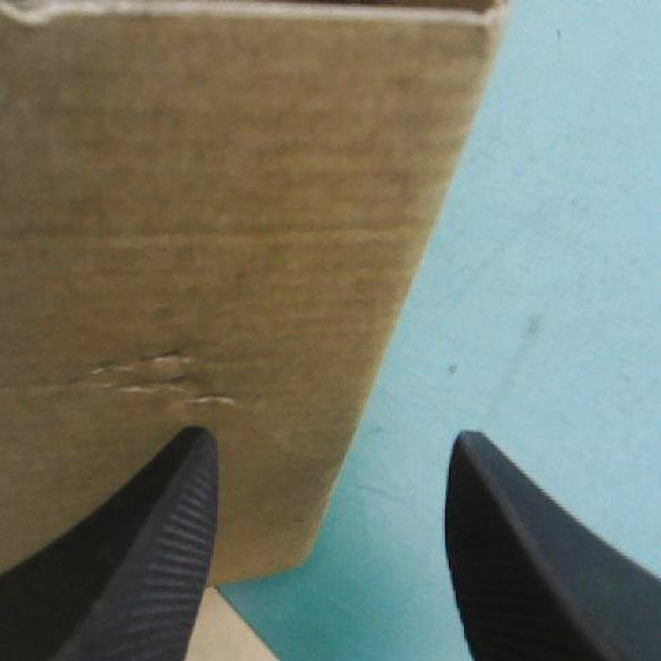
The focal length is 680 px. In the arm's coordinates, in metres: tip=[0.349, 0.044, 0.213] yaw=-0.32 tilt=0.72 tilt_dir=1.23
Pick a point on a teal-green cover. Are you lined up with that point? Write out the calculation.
Teal-green cover: at (601, 247)
Going straight down, the gripper lands at: (314, 517)
Offset right in the image ≈ 0.118 m
Offset up in the image ≈ 0.112 m
Image right, in the arm's axes = (cos(yaw), sin(yaw)) = (cos(-0.32), sin(-0.32)) = (0.949, -0.315)
Image up, in the arm's axes = (-sin(yaw), cos(yaw)) = (0.315, 0.949)
Move = offset right × image right + offset up × image up = 0.118 × (0.949, -0.315) + 0.112 × (0.315, 0.949) = (0.147, 0.069) m
Target = tip + move = (0.349, 0.044) + (0.147, 0.069) = (0.496, 0.113) m
Length of the move = √(0.147² + 0.069²) = 0.162 m
Lined up (within 0.02 m)? 0.162 ≥ 0.02, so no
